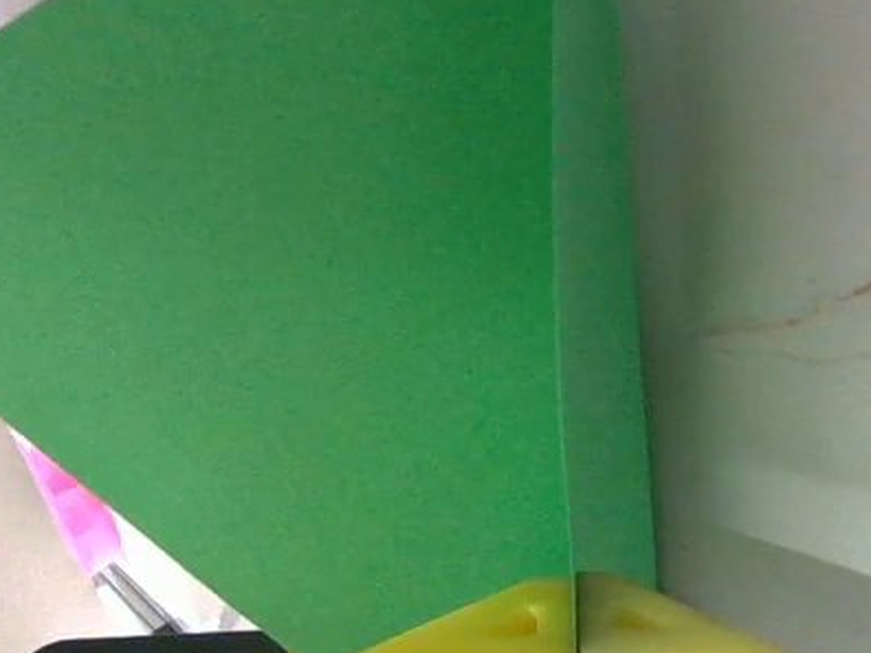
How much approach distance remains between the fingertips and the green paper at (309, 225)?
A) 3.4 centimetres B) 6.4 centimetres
A
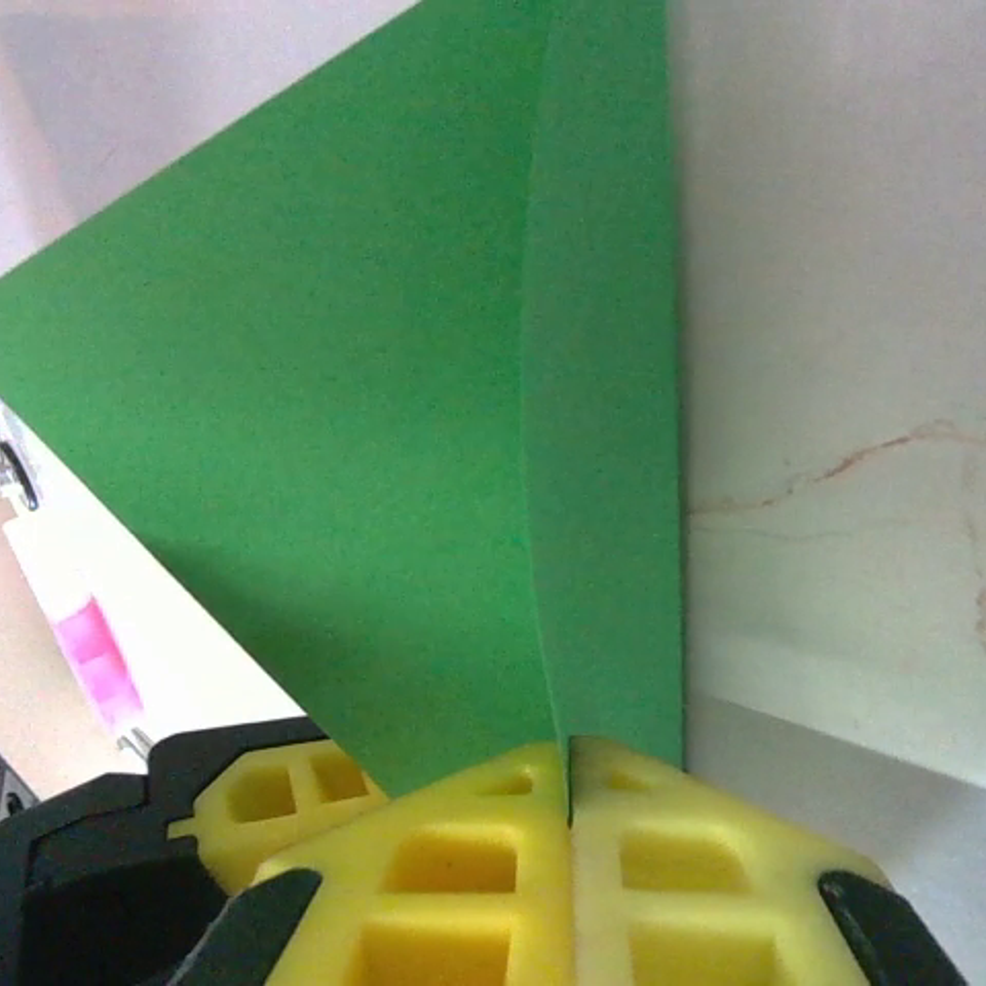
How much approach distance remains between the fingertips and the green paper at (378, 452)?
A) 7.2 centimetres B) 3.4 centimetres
B
